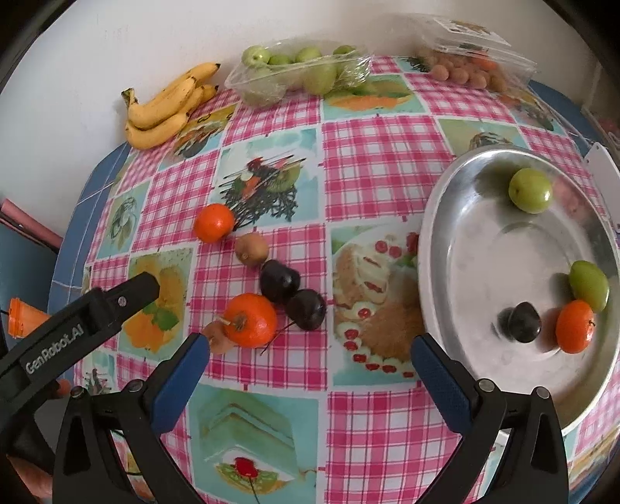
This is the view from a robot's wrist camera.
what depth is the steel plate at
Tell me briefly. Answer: It's roughly 5.9 inches from the lens.
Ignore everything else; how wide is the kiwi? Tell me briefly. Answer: I'd put it at 1.0 inches.
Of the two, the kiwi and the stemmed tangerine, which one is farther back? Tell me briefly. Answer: The kiwi is the more distant one.
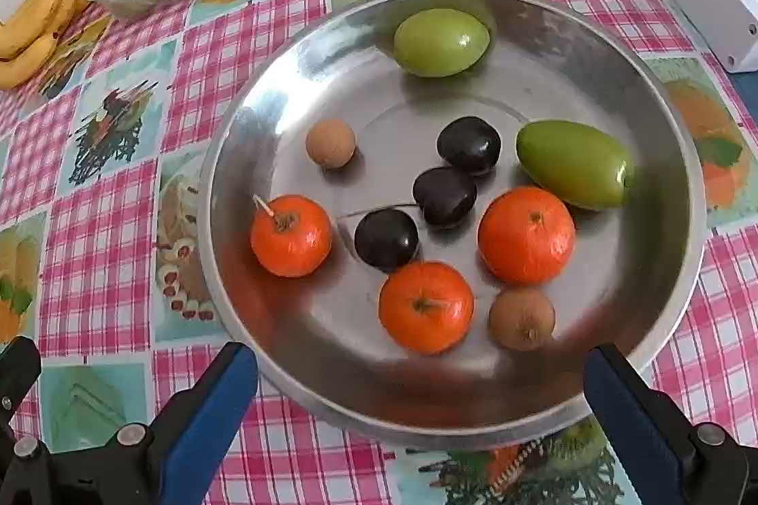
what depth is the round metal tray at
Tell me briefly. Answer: It's roughly 8.0 inches from the lens.
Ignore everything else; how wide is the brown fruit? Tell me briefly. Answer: I'd put it at 1.1 inches.
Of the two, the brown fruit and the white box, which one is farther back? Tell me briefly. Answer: The white box is the more distant one.
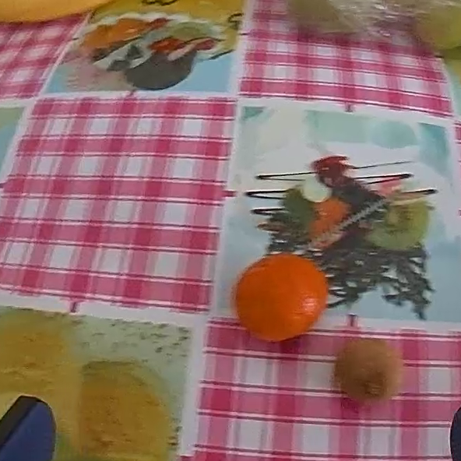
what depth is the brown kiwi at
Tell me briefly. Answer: It's roughly 6.7 inches from the lens.
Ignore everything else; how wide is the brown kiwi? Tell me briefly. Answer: I'd put it at 1.0 inches.
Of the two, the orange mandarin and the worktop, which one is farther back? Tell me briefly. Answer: The worktop is the more distant one.
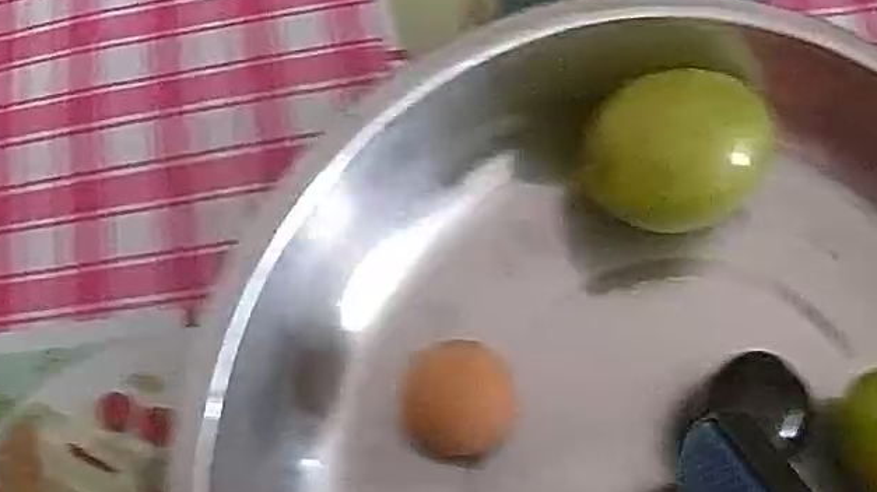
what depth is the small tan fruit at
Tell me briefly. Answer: It's roughly 6.9 inches from the lens.
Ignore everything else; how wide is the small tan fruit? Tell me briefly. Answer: I'd put it at 1.0 inches.
